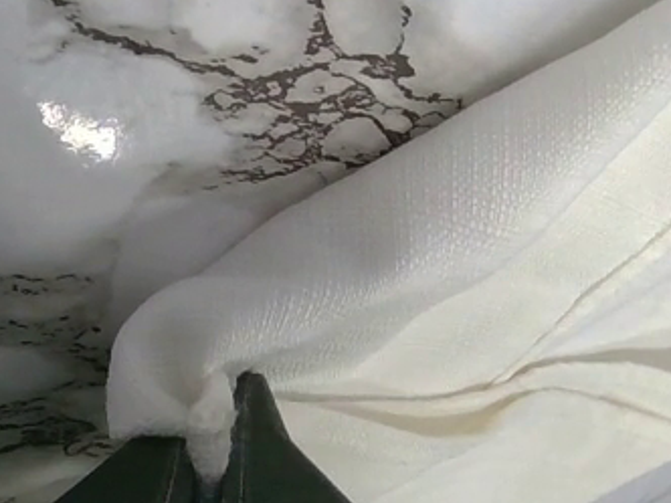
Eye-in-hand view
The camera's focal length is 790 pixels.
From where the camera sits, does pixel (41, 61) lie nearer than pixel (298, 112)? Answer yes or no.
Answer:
Yes.
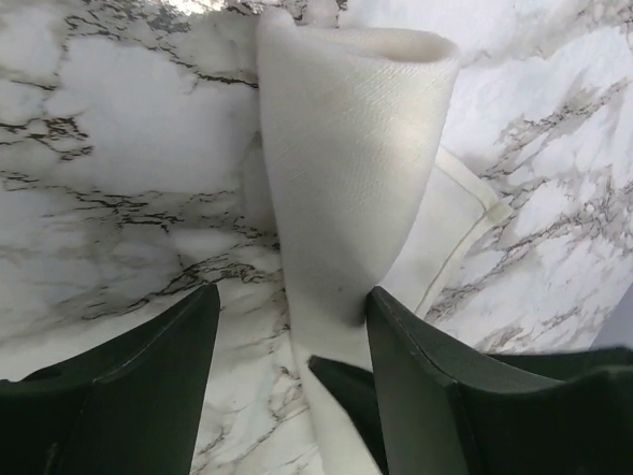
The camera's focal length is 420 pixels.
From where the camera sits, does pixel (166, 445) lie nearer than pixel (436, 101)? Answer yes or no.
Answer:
Yes.
